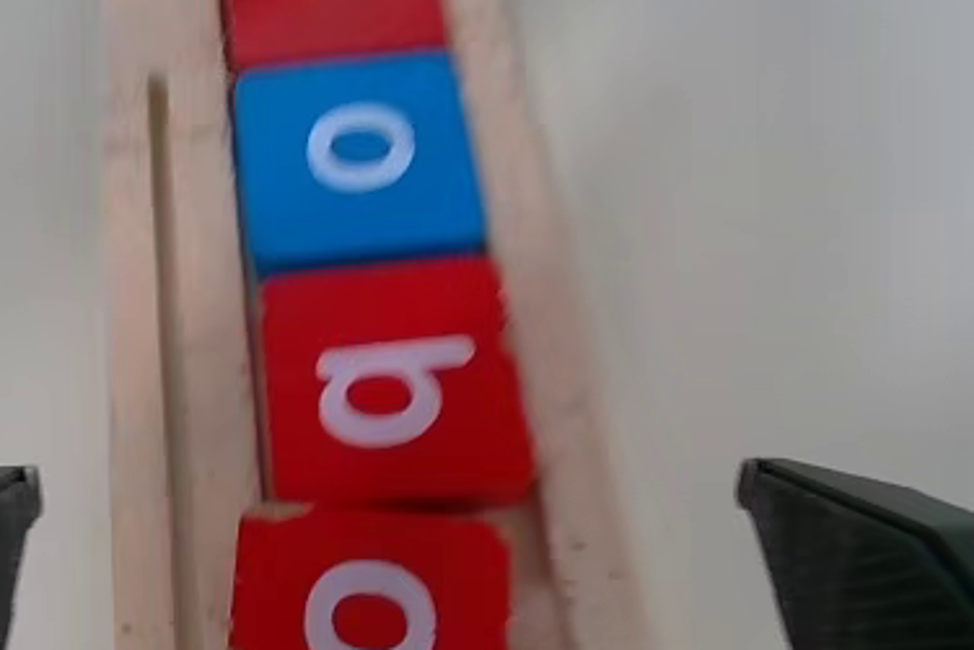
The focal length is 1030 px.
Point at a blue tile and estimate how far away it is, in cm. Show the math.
Location: (356, 161)
Opposite edges: (238, 175), (470, 148)
Size in the image = sqrt((470 - 238)^2 + (175 - 148)^2) = 234 px
Actual size: about 3.1 cm
Distance from the camera = focal length * actual size / size in the image = 1030 * 3.1 / 234 = 13.6 cm
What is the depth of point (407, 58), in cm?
14.2
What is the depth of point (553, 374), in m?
0.126
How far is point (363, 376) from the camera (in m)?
0.122
